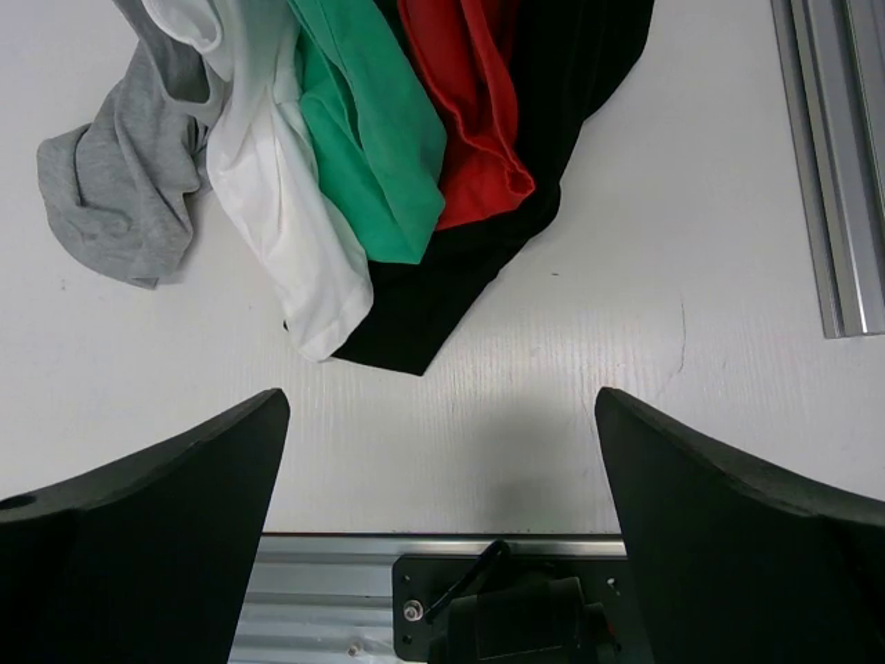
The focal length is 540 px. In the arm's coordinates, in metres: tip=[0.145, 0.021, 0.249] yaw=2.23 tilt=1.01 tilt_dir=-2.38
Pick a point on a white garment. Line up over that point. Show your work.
White garment: at (259, 151)
Going straight down, the gripper lands at: (496, 405)
Offset right in the image ≈ -0.148 m
Offset up in the image ≈ 0.165 m
Image right, in the arm's axes = (cos(yaw), sin(yaw)) = (cos(2.23), sin(2.23)) = (-0.612, 0.790)
Image up, in the arm's axes = (-sin(yaw), cos(yaw)) = (-0.790, -0.612)
Move = offset right * image right + offset up * image up = -0.148 * (-0.612, 0.790) + 0.165 * (-0.790, -0.612) = (-0.040, -0.218) m
Target = tip + move = (0.145, 0.021) + (-0.040, -0.218) = (0.105, -0.197) m
Length of the move = sqrt((-0.040)^2 + (-0.218)^2) = 0.222 m
Lined up already (within 0.02 m)? 0.222 >= 0.02, so no
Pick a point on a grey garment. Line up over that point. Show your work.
Grey garment: at (118, 176)
Going straight down, the gripper lands at: (496, 405)
Offset right in the image ≈ -0.295 m
Offset up in the image ≈ 0.181 m
Image right, in the arm's axes = (cos(yaw), sin(yaw)) = (cos(2.23), sin(2.23)) = (-0.612, 0.790)
Image up, in the arm's axes = (-sin(yaw), cos(yaw)) = (-0.790, -0.612)
Move = offset right * image right + offset up * image up = -0.295 * (-0.612, 0.790) + 0.181 * (-0.790, -0.612) = (0.038, -0.344) m
Target = tip + move = (0.145, 0.021) + (0.038, -0.344) = (0.183, -0.323) m
Length of the move = sqrt(0.038^2 + (-0.344)^2) = 0.346 m
Lined up already (within 0.02 m)? 0.346 >= 0.02, so no
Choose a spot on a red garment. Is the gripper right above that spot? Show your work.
Red garment: at (459, 38)
Going straight down, the gripper lands at: (496, 405)
Offset right in the image ≈ -0.004 m
Offset up in the image ≈ 0.168 m
Image right, in the arm's axes = (cos(yaw), sin(yaw)) = (cos(2.23), sin(2.23)) = (-0.612, 0.790)
Image up, in the arm's axes = (-sin(yaw), cos(yaw)) = (-0.790, -0.612)
Move = offset right * image right + offset up * image up = -0.004 * (-0.612, 0.790) + 0.168 * (-0.790, -0.612) = (-0.130, -0.106) m
Target = tip + move = (0.145, 0.021) + (-0.130, -0.106) = (0.015, -0.085) m
Length of the move = sqrt((-0.130)^2 + (-0.106)^2) = 0.168 m
Lined up (within 0.02 m)? 0.168 >= 0.02, so no
